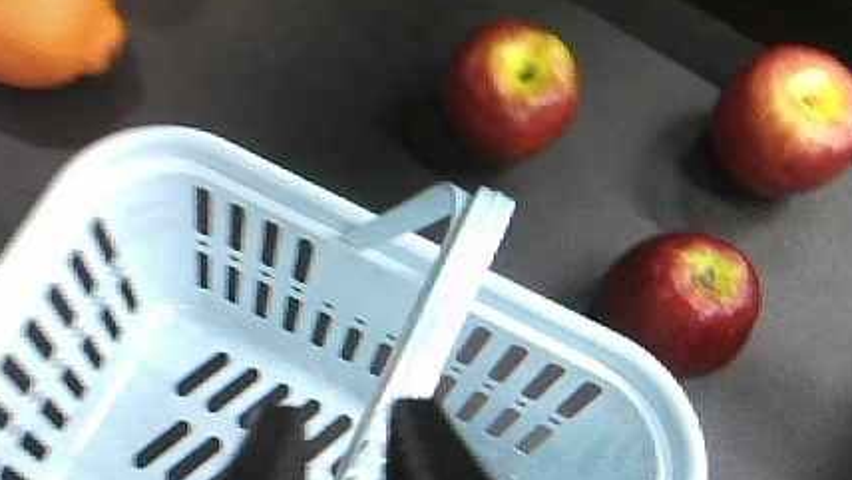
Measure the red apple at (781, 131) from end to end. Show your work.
Physical span: about 8.5 cm
Endpoints: (736, 177), (847, 66)
Apparent span = sqrt((847 - 736)^2 + (177 - 66)^2) = 157 px
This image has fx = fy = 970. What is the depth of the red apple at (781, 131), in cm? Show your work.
Depth = focal length * physical span / apparent span = 970 * 8.5 / 157 = 52.5 cm
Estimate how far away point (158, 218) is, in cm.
44.0
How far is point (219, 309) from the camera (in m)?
0.521
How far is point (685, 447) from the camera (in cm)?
37.0
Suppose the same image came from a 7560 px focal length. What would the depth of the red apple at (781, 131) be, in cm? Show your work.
Depth = focal length * physical span / apparent span = 7560 * 8.5 / 157 = 409.3 cm
